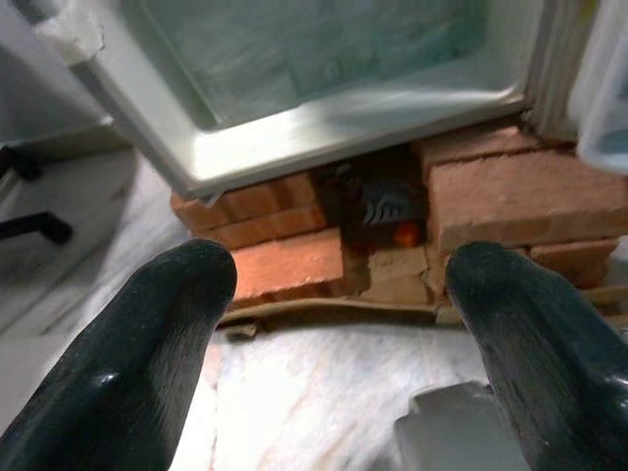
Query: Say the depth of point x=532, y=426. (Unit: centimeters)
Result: 6.9 cm
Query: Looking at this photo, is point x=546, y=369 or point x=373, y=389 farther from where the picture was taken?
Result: point x=373, y=389
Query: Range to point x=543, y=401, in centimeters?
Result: 6.5 cm
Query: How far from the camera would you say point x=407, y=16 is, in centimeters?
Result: 45.4 cm
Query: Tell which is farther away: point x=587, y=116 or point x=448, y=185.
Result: point x=448, y=185
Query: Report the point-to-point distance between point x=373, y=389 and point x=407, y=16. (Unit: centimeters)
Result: 48.0 cm
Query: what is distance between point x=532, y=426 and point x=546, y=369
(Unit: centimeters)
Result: 1.3 cm
